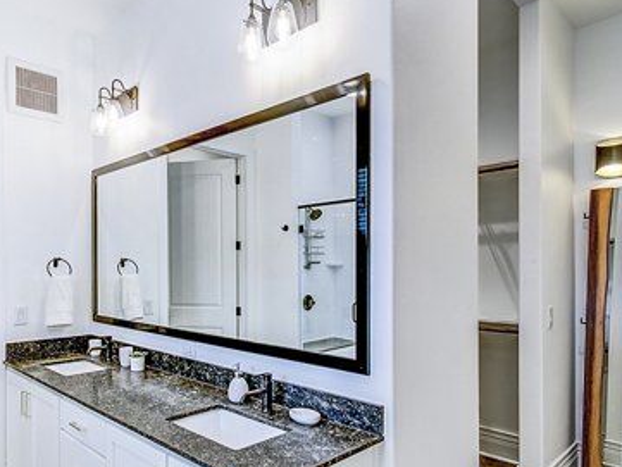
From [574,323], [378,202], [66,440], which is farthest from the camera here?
[574,323]

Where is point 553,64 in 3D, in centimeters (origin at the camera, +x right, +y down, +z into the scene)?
(145, -100, 319)

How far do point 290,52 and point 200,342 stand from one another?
1.41 m

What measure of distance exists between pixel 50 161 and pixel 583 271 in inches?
139

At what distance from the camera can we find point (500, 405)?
11.9 ft

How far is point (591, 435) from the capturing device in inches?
118

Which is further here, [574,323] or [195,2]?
[574,323]

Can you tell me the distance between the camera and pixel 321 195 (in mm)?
1981

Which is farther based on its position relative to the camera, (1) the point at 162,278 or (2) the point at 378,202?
(1) the point at 162,278

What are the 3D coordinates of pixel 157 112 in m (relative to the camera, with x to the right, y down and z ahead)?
(-0.88, -0.68, 2.88)

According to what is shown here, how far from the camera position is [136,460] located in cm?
172

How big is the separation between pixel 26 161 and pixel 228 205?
158 cm

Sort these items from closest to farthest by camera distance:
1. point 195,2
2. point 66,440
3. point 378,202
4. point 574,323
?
point 378,202
point 66,440
point 195,2
point 574,323

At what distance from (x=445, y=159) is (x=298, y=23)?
80 cm

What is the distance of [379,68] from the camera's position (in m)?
1.81

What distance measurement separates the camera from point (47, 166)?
3196 mm

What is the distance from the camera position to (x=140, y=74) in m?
3.03

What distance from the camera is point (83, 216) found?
11.0 ft

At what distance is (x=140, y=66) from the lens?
3034 millimetres

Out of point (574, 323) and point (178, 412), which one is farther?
point (574, 323)

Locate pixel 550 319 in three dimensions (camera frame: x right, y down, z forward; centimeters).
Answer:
(140, 52, 298)

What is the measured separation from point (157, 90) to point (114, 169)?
62 cm

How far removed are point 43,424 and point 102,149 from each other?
1783mm
